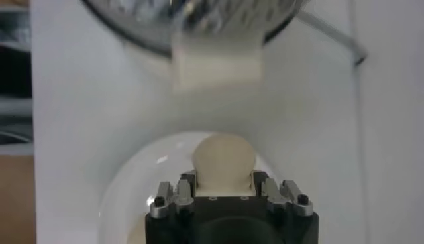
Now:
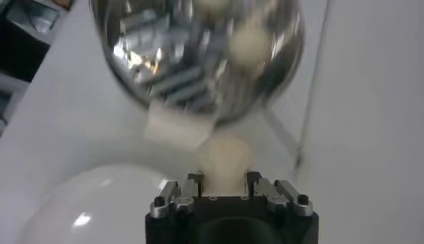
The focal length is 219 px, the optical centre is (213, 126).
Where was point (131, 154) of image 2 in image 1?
[170, 122]
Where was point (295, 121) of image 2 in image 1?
[338, 13]
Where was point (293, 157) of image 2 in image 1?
[350, 57]
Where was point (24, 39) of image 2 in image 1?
[14, 55]
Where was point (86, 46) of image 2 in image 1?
[67, 24]
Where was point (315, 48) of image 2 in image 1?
out of view
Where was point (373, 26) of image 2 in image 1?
out of view
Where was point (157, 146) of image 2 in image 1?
[193, 104]
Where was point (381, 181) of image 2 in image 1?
out of view
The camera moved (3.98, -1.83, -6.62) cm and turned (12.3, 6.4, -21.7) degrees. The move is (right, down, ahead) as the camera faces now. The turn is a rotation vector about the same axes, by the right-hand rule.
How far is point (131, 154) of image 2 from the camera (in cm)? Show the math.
In image 1: (170, 122)
Lens distortion: small
Without the rotation = (170, 122) rotated by (-12.3, -6.4, 21.7) degrees = (140, 148)
Disparity in x = 140 − 131 = 9 px, too small to triangulate
Depth by eye ≈ 43.7 cm
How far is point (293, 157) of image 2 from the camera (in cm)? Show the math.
In image 1: (350, 57)
Lens distortion: small
Without the rotation = (350, 57) rotated by (-12.3, -6.4, 21.7) degrees = (322, 154)
Disparity in x = 322 − 293 = 29 px
Pixels from centre = 322 − 213 = 109 px
Depth = (focal length × move right − pixels from centre × move ahead) / disparity = (219 × 3.98 − 109 × (-6.62)) / 29 = (871.62 − (-721.58)) / 29 = 1593.2 / 29 = 54.9 cm
